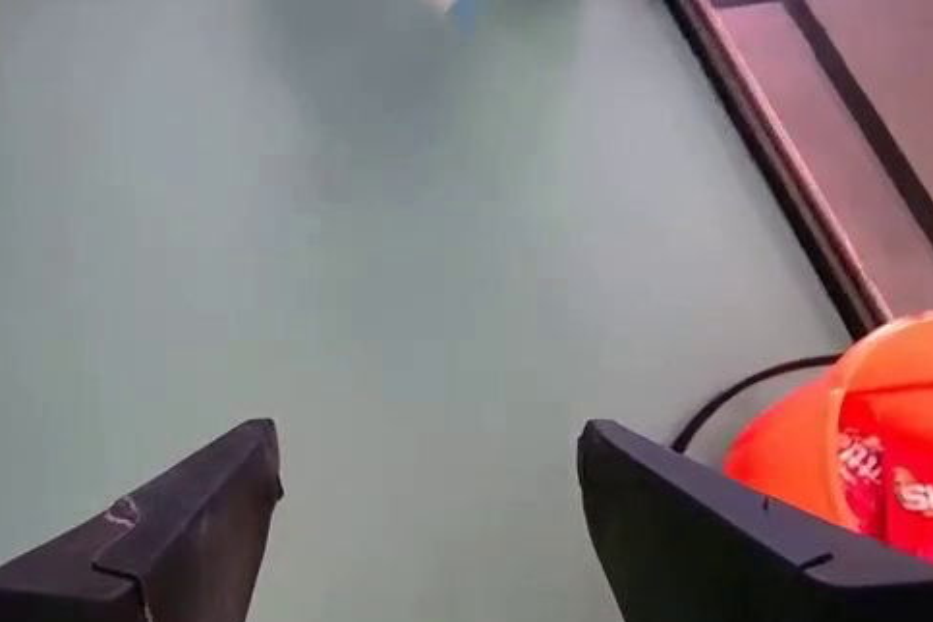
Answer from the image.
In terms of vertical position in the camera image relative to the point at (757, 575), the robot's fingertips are further up.
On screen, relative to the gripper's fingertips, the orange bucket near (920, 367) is higher.
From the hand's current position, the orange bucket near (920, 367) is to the right.
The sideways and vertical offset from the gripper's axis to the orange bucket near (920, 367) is 27.9cm right and 7.1cm down.
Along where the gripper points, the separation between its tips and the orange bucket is 21.4cm.
